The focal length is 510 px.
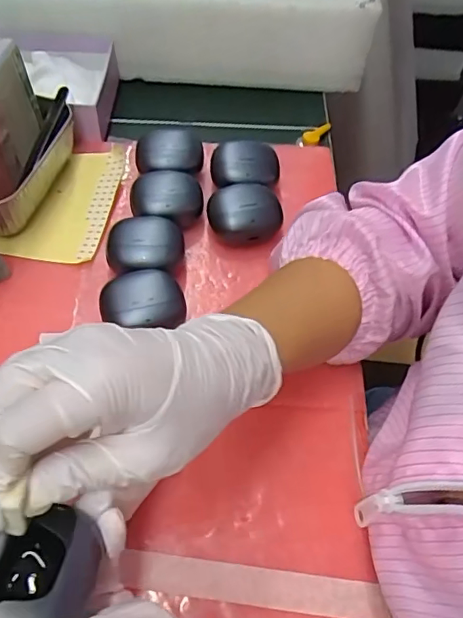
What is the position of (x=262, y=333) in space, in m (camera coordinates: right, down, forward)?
(0.015, 0.013, 0.256)

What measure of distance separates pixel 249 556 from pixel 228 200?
0.837ft

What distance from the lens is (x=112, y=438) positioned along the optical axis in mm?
205

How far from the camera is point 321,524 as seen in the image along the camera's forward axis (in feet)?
0.97

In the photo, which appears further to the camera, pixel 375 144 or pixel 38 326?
pixel 375 144

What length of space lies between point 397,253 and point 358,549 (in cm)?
17.4

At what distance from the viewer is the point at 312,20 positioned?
0.51 metres

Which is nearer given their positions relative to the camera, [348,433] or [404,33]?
[348,433]

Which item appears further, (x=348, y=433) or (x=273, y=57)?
(x=273, y=57)

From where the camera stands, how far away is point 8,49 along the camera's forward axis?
37.5 centimetres

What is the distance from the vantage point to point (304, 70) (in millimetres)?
541

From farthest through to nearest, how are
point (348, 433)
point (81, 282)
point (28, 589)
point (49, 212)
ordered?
point (49, 212) > point (81, 282) > point (348, 433) > point (28, 589)

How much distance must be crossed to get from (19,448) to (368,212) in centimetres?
25.7

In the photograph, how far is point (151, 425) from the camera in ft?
0.66

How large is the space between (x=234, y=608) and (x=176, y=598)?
0.03 m

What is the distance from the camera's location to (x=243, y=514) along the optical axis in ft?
0.96

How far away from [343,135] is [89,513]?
1.35m

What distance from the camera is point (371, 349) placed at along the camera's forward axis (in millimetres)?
329

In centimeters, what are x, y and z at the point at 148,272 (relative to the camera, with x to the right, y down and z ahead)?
(-5.9, -2.5, 35.8)

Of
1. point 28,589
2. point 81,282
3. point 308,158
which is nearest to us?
point 28,589

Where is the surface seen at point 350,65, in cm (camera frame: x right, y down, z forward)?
(11.7, -24.2, 54.3)

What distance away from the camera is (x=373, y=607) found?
0.27 m
